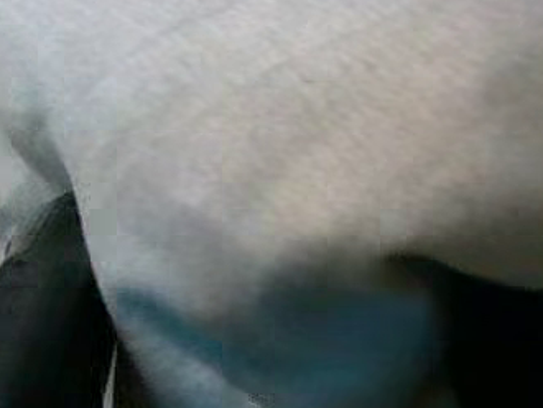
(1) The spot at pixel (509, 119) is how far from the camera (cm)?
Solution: 5.5
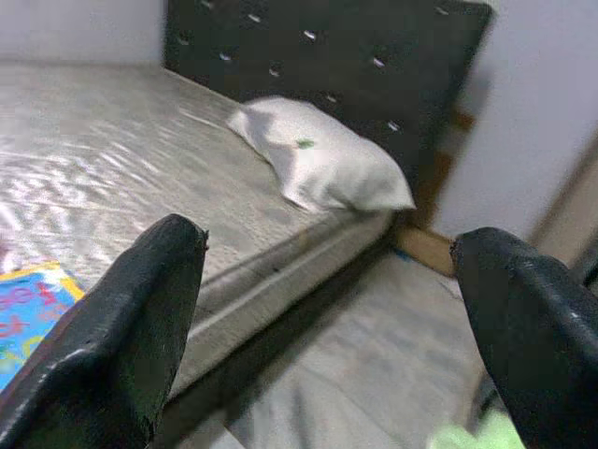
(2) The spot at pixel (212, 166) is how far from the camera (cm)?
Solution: 102.7
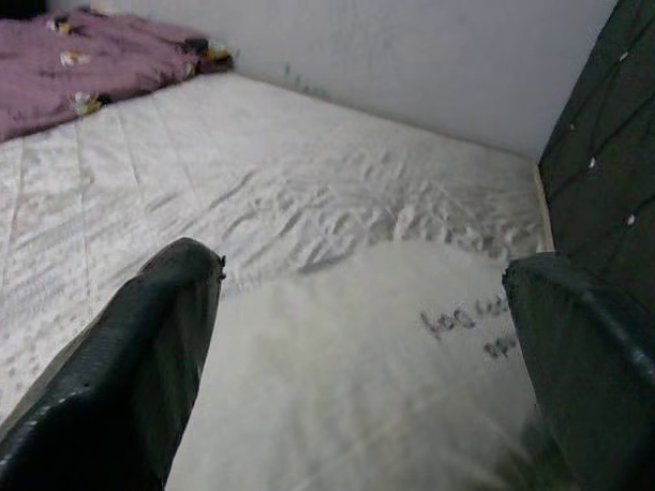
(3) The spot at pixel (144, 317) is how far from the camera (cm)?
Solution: 6.5
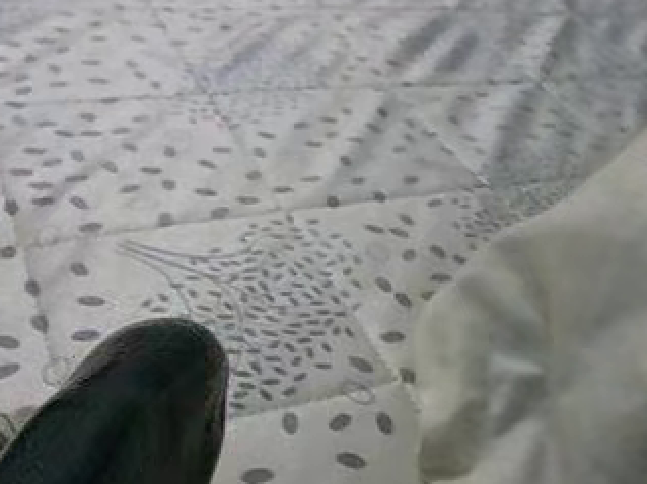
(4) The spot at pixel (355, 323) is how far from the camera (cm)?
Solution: 29.0
